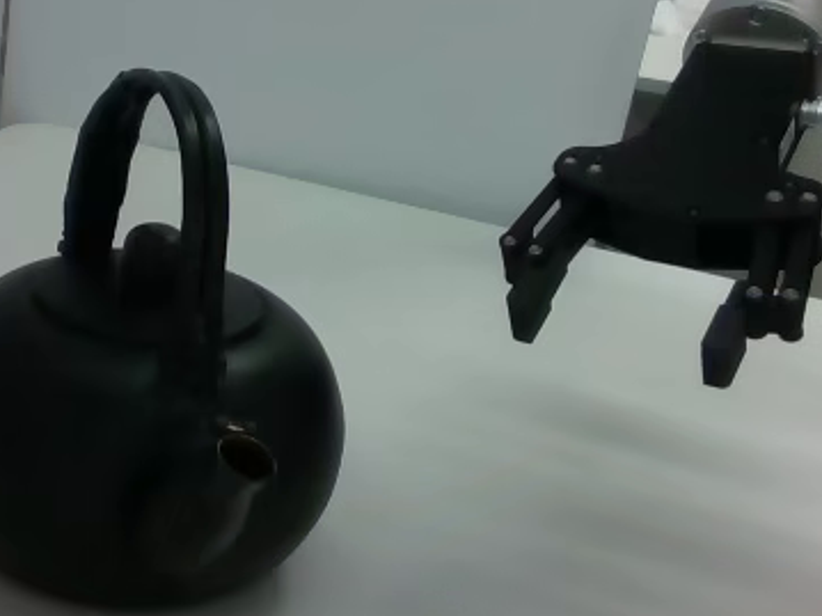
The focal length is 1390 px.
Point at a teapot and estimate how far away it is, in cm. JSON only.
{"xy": [131, 411], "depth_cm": 38.8}
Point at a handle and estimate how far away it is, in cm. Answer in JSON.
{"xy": [113, 129], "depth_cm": 43.0}
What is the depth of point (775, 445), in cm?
61.0
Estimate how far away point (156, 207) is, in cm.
79.9
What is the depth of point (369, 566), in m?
0.47
